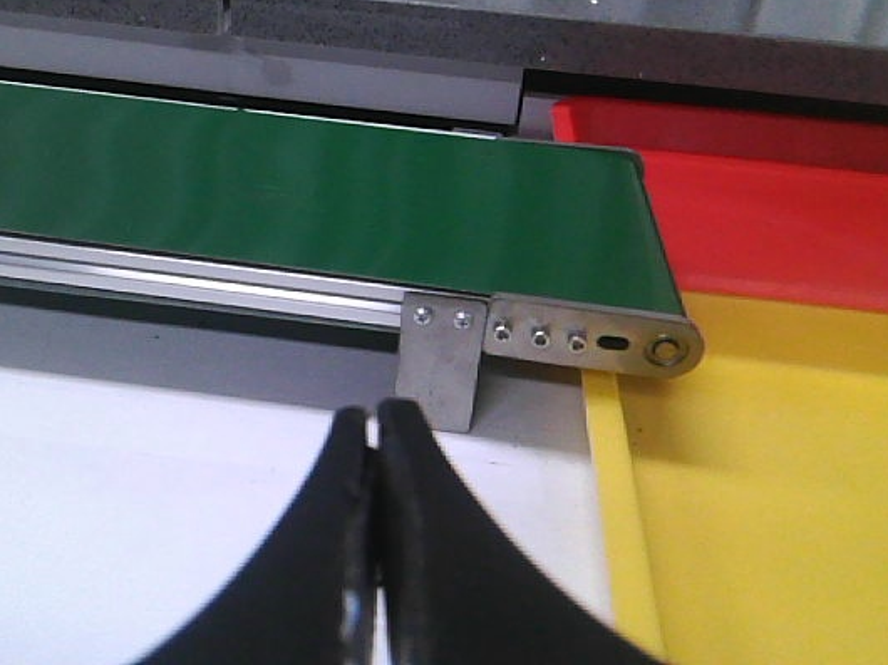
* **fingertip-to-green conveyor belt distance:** 26.9 cm
